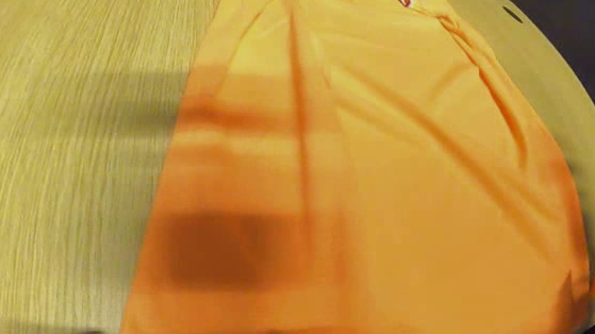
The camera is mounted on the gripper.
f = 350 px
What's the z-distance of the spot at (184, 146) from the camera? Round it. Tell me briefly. Roughly 7 inches.
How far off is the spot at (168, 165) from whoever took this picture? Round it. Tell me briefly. 6 inches from the camera.
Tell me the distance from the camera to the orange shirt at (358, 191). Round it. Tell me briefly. 7 inches.
